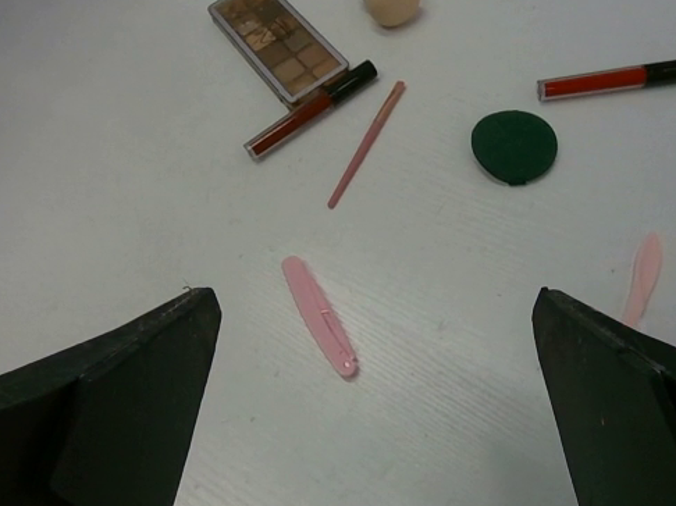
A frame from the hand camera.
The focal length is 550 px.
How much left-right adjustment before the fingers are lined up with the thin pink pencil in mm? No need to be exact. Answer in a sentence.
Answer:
For the fingers to line up with the thin pink pencil, the hand should shift 13 millimeters right.
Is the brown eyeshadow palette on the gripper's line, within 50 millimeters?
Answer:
No.
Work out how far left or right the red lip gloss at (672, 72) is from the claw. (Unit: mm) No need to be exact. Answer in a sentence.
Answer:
The arm's lateral step to align the jaws with the red lip gloss at (672, 72) is 184 millimeters right.
